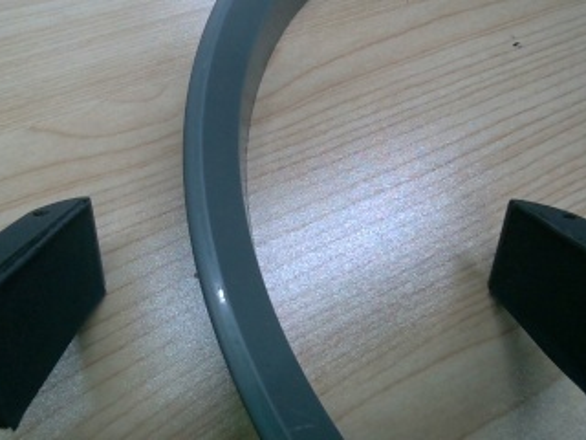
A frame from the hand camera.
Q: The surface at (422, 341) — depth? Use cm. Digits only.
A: 9.4
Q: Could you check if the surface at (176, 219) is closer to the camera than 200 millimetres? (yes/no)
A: yes
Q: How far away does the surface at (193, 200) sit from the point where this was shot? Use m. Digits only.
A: 0.077
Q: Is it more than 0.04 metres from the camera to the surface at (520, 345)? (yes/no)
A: yes
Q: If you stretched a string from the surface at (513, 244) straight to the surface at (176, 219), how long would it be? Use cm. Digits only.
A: 7.7
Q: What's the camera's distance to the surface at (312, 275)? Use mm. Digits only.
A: 98
